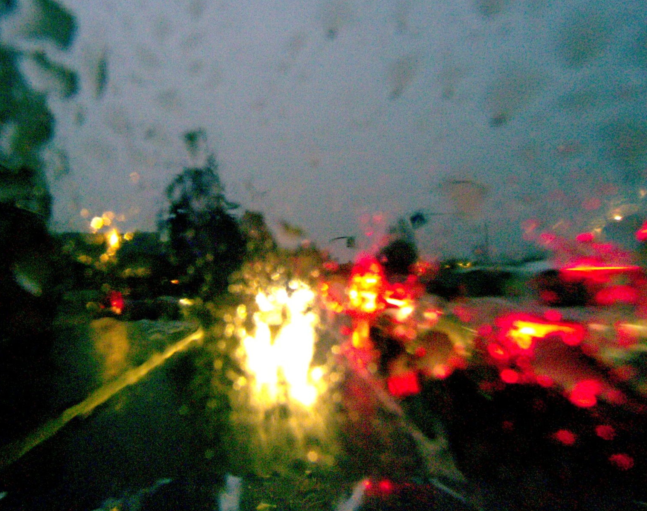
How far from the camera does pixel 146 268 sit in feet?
122

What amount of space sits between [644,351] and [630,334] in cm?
19

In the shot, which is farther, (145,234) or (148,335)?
(145,234)

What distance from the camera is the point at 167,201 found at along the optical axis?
31.2 m

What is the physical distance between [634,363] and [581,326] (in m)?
0.53

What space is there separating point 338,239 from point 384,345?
33.0 m

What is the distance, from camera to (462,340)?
542cm

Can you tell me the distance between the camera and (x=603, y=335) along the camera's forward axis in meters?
4.17

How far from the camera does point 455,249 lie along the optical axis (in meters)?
30.9

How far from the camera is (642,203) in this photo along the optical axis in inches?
167

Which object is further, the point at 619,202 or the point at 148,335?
the point at 148,335

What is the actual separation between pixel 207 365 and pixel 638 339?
5985 mm

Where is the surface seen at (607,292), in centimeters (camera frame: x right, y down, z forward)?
(258, 37, 438)

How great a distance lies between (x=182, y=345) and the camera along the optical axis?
8.75 meters

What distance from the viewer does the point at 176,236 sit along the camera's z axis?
33.4m

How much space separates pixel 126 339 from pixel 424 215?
25.1 metres

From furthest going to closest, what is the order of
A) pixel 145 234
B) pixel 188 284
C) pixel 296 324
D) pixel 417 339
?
pixel 145 234 > pixel 188 284 > pixel 296 324 > pixel 417 339

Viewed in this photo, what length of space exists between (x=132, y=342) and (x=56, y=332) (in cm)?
375

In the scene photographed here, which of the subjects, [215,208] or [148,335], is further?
[215,208]

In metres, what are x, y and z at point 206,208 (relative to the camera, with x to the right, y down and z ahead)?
(-10.09, -4.05, 31.86)

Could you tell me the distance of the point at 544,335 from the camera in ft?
14.0

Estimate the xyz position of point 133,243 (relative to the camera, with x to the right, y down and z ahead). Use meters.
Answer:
(-28.47, -1.92, 53.40)

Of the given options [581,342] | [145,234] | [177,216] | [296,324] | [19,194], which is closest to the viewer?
[581,342]
